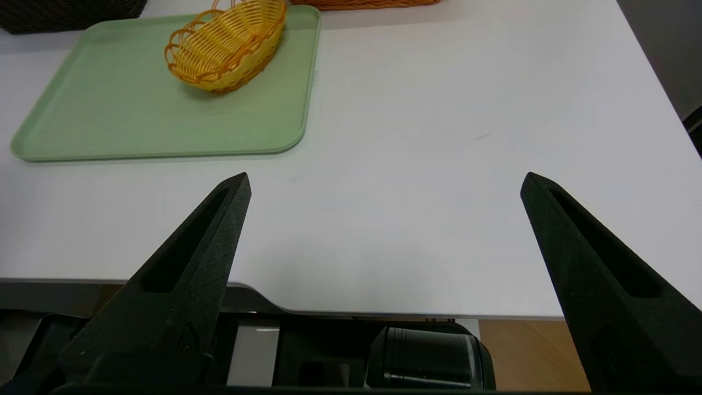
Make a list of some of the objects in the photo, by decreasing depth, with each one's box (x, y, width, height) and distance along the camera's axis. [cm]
- green tray: [11, 5, 309, 156], 47.9 cm
- yellow wicker basket: [165, 0, 121, 94], 47.4 cm

